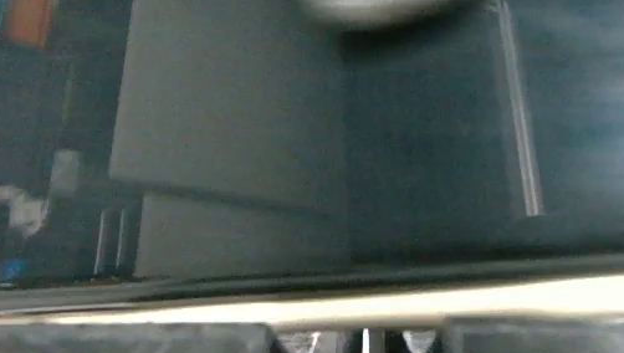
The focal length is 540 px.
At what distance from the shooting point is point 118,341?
0.035 meters

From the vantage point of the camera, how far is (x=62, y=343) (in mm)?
35

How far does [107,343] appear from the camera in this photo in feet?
0.113

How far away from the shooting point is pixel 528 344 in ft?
0.105

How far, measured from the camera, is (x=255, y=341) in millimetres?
40
